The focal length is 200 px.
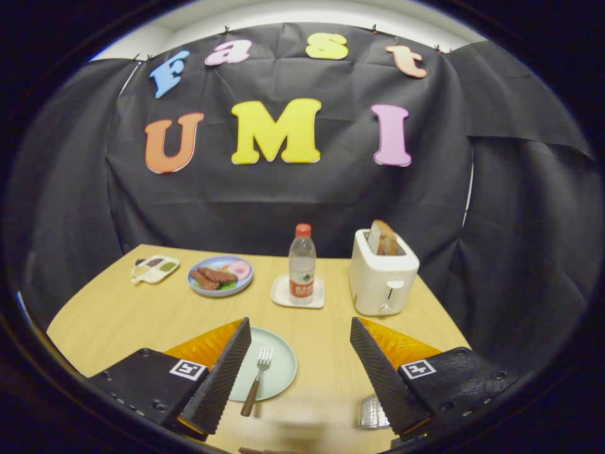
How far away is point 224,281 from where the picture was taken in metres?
0.52

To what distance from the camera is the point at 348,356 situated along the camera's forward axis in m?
0.31

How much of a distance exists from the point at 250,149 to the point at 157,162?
46.2 cm

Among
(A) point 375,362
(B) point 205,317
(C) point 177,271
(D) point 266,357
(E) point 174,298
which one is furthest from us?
(C) point 177,271

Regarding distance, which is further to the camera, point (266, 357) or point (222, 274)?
point (222, 274)

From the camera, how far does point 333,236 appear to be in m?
0.81

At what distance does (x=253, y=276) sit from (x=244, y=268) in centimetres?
3.7

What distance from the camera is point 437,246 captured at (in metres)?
0.77

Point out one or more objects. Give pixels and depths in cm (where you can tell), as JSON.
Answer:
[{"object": "pale green plate", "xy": [277, 362], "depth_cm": 29.3}, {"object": "white coaster", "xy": [281, 292], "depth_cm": 51.6}, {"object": "white toaster", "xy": [382, 278], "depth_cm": 37.4}, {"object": "small divided dish", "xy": [154, 269], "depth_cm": 54.7}, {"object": "fork", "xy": [258, 378], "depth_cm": 25.0}, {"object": "water bottle", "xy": [303, 265]}]

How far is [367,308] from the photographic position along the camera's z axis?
1.362 ft

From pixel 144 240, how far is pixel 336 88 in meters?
1.23

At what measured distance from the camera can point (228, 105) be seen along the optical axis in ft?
2.10

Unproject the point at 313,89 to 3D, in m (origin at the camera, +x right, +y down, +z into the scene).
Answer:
(0.042, -0.626, 0.619)

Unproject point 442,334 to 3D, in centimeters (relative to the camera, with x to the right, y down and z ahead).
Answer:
(33.1, 28.8, 32.1)

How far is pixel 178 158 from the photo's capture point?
707 mm

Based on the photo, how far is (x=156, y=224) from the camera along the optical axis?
2.627 feet

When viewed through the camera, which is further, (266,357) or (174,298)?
(174,298)

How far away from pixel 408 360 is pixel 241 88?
37.92 inches
